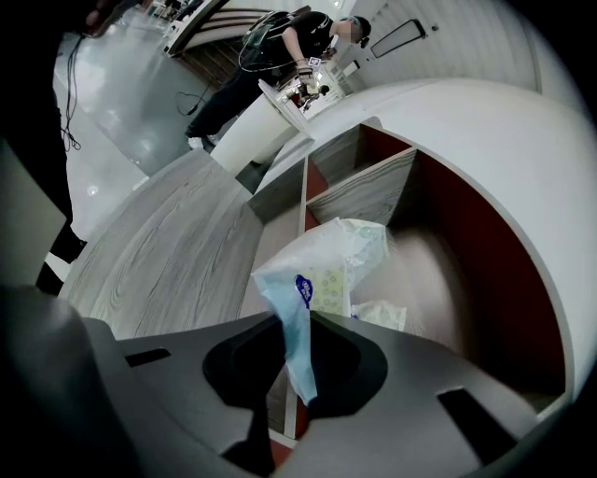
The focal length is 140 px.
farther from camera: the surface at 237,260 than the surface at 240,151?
no
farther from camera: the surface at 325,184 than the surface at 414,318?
yes
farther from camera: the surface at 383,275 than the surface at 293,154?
no
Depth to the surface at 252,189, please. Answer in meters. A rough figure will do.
~1.33 metres
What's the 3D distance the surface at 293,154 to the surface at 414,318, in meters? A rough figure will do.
~1.46 metres
